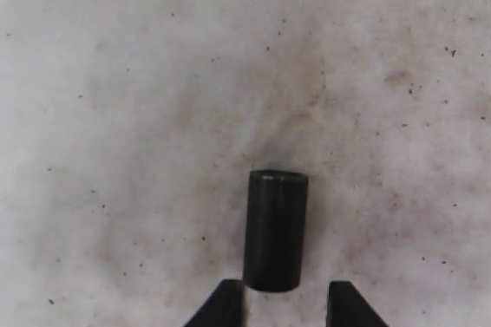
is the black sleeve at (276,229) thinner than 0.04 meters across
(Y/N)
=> Y.
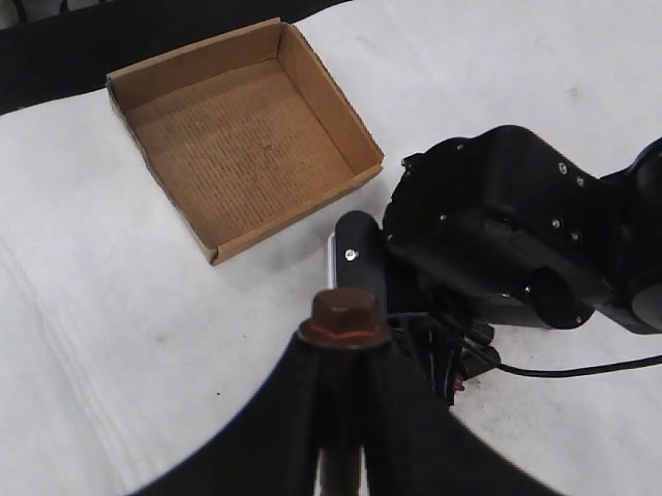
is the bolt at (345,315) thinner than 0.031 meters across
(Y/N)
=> Y.
